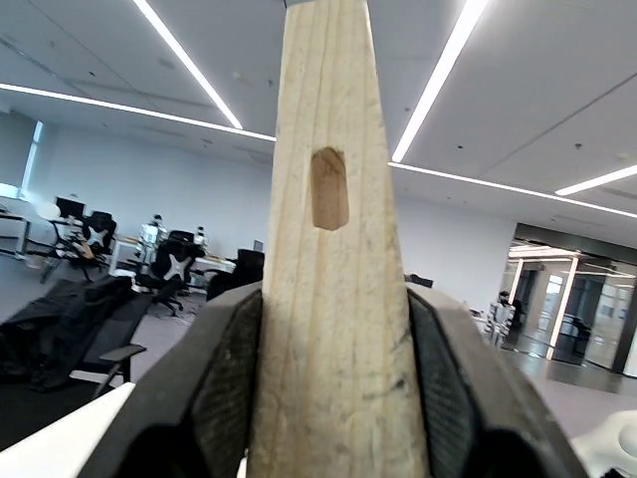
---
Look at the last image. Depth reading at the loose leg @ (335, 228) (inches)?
Approximately 3.5 in
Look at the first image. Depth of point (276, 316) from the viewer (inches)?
Approximately 3.0 in
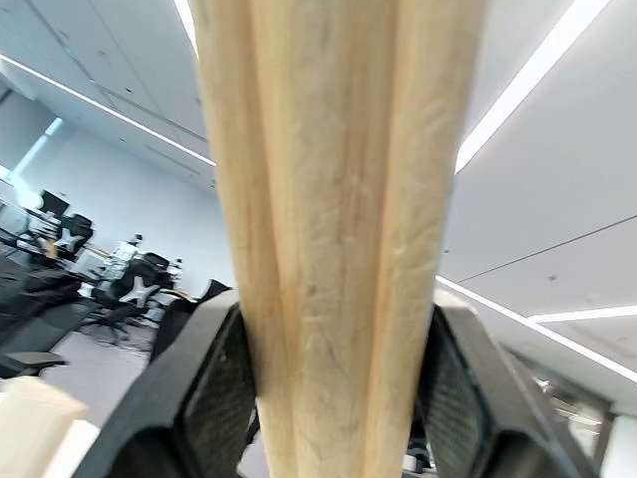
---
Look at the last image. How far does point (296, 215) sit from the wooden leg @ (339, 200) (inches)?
Approximately 0.4 in
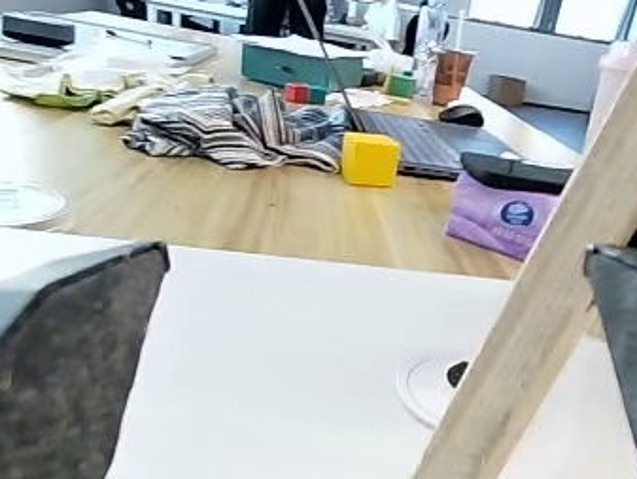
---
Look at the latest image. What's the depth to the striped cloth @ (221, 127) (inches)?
Approximately 22.5 in
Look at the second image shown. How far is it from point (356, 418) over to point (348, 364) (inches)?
Approximately 0.7 in
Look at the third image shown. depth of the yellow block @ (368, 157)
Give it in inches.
Approximately 21.9 in
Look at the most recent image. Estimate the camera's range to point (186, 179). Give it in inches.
Approximately 19.7 in
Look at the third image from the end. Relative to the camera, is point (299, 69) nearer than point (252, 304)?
No
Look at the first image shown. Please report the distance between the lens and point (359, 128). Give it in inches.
Approximately 3.6 in
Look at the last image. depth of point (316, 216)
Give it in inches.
Approximately 18.5 in
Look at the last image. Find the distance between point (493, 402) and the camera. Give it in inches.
Approximately 6.3 in
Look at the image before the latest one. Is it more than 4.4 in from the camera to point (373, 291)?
No
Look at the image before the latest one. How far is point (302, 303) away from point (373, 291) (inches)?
Approximately 0.6 in
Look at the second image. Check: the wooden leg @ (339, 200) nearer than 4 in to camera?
Yes
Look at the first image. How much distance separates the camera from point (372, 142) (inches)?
Approximately 3.6 in
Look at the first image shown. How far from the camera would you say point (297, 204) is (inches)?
Approximately 3.5 in
